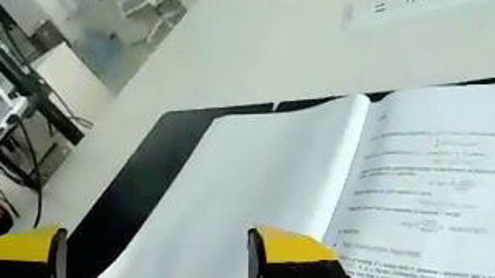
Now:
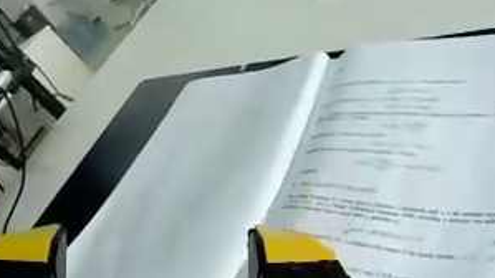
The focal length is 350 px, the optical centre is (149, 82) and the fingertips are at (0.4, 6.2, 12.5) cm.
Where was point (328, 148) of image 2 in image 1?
[372, 206]
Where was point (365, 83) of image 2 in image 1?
[409, 134]
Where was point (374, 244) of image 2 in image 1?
out of view
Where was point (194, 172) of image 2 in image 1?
[226, 220]
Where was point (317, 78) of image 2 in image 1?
[358, 126]
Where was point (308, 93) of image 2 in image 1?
[349, 142]
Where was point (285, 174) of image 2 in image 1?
[325, 232]
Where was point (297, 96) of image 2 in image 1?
[337, 145]
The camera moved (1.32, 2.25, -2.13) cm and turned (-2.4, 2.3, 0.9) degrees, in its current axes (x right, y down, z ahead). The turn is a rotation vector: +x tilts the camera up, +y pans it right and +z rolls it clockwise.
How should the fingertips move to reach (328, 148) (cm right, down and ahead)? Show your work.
Match in image 1: (372, 206)
Lens distortion: too large to triangulate
Depth by eye ≈ 19.9 cm
Right of the camera ≈ 11.4 cm
Down from the camera ≈ 4.2 cm
From the fingertips = (right, down, depth) - fingertips = (11.4, 4.2, 19.9) - (0.4, 6.2, 12.5) = (11.0, -2.0, 7.4) cm
Between the fingers? no
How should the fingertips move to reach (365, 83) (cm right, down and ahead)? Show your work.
Match in image 1: (409, 134)
Lens distortion: too large to triangulate
Depth by eye ≈ 21.2 cm
Right of the camera ≈ 15.1 cm
Down from the camera ≈ 0.1 cm
From the fingertips = (right, down, depth) - fingertips = (15.1, 0.1, 21.2) - (0.4, 6.2, 12.5) = (14.7, -6.1, 8.7) cm
Between the fingers? no
